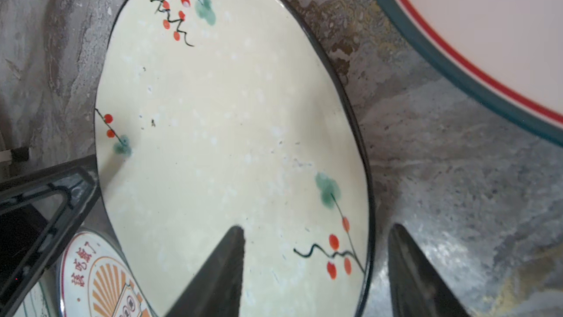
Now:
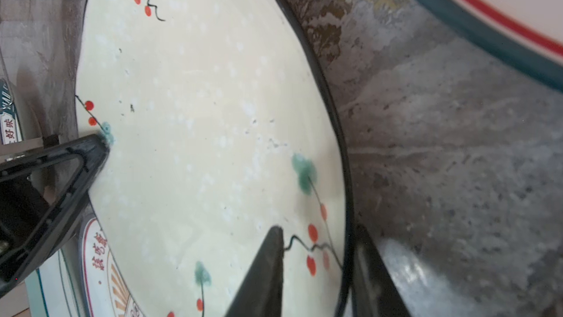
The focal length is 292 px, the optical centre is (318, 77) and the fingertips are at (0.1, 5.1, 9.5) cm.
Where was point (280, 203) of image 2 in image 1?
[302, 216]
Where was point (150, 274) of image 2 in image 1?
[165, 280]
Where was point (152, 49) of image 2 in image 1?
[179, 70]
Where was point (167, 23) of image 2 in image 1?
[196, 48]
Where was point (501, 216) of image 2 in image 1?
[475, 212]
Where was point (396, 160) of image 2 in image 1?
[394, 170]
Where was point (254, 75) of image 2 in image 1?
[283, 102]
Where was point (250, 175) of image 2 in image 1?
[273, 190]
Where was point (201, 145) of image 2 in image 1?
[225, 161]
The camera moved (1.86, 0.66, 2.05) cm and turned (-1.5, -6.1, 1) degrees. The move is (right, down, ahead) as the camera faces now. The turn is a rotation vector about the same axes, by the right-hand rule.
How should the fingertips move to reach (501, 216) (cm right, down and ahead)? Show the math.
In image 1: (475, 212)
Lens distortion: small
Without the rotation = (475, 212) rotated by (1.5, 6.1, -1) degrees = (518, 208)
Disparity in x = 518 - 501 = 17 px
Pixels from centre = 518 - 318 = 200 px
Depth = (focal length * move right - pixels from centre * move ahead) / disparity = (292 * 1.86 - 200 * 2.05) / 17 = (543.12 - 410) / 17 = 133.12 / 17 = 7.8 cm
Right of the camera ~ 4.9 cm
Down from the camera ~ 3.5 cm
Offset = (right, down, depth) - fingertips = (4.9, 3.5, 7.8) - (0.1, 5.1, 9.5) = (4.8, -1.6, -1.7) cm
Between the fingers? no
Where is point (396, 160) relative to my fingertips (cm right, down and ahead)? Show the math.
In image 1: (394, 170)
Lens distortion: small
Without the rotation = (394, 170) rotated by (1.5, 6.1, -1) degrees = (429, 163)
Disparity in x = 429 - 396 = 33 px
Pixels from centre = 429 - 318 = 111 px
Depth = (focal length * move right - pixels from centre * move ahead) / disparity = (292 * 1.86 - 111 * 2.05) / 33 = (543.12 - 227.55) / 33 = 315.57 / 33 = 9.6 cm
Right of the camera ~ 2.6 cm
Down from the camera ~ 2.5 cm
Offset = (right, down, depth) - fingertips = (2.6, 2.5, 9.6) - (0.1, 5.1, 9.5) = (2.5, -2.6, 0.1) cm
Between the fingers? no
